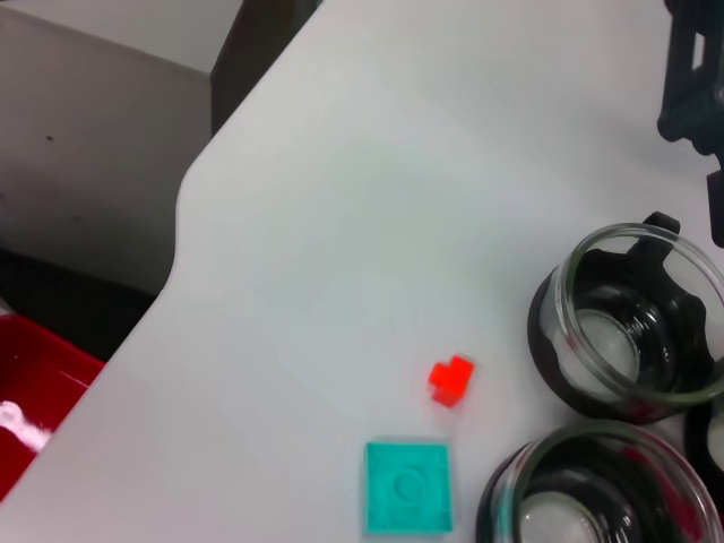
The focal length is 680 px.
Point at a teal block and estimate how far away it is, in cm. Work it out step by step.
Location: (408, 488)
Edges: (364, 487), (449, 487)
Span in pixels = 449 - 364 = 85 px
True span ≈ 3.2 cm
Depth = focal length × true span / span in pixels = 680 × 3.2 / 85 = 25.6 cm
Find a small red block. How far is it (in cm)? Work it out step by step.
Location: (450, 379)
Edges: (440, 404), (456, 356)
Span in pixels = √((456 - 440)² + (404 - 356)²) = 51 px
True span ≈ 2.1 cm
Depth = focal length × true span / span in pixels = 680 × 2.1 / 51 = 28.0 cm
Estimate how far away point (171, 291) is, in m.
0.282
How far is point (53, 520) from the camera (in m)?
0.238
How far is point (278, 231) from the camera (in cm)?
30.3
